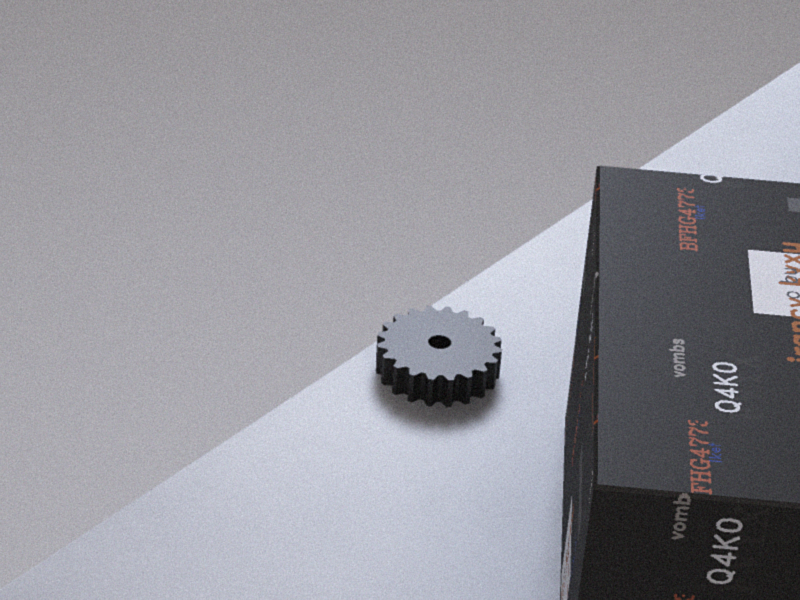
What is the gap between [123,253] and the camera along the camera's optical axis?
212.0cm

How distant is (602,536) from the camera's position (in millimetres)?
433

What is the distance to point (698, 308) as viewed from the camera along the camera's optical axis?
1.568 ft

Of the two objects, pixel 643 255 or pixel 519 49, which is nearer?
pixel 643 255

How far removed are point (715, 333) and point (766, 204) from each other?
56 millimetres

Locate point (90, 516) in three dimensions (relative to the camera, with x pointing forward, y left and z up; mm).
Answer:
(1803, 255, -179)

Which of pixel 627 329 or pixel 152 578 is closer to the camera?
pixel 627 329

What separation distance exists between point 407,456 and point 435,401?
0.94 inches

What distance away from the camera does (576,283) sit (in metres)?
0.623

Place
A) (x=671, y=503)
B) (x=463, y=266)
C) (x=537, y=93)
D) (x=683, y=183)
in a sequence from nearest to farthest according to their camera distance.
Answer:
(x=671, y=503), (x=683, y=183), (x=463, y=266), (x=537, y=93)

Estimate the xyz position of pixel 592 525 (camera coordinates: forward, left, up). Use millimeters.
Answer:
(432, -38, -45)

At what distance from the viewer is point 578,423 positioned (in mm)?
502

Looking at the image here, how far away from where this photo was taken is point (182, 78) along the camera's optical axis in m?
2.406

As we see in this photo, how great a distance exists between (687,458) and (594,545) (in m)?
0.025

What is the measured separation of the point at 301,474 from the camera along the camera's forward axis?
0.547 metres

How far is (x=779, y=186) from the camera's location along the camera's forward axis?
0.522 m

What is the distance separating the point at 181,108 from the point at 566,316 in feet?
5.835
